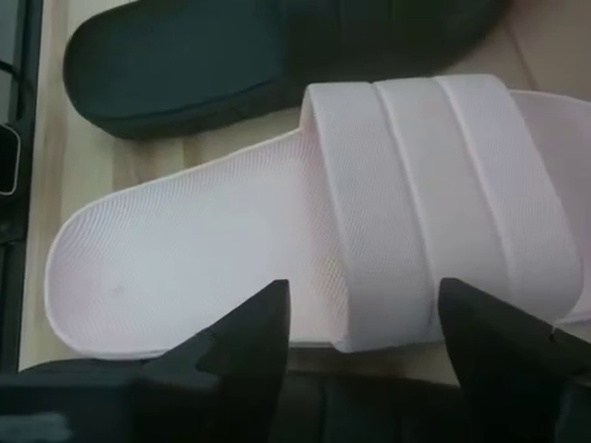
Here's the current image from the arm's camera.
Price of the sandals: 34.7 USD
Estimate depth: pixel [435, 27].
The distance from the camera to pixel [435, 27] is 17.0 cm.
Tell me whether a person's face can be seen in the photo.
No, there isn't one.
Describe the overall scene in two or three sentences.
A pale pink slide sandal with a wide ribbed band lies on a light wooden surface, with a dark sandal-like item behind it. Two black gripper fingers reach in from the bottom of the view, close to the pink sandal.
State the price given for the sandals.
34.7 USD
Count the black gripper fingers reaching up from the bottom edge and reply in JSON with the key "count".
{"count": 2}
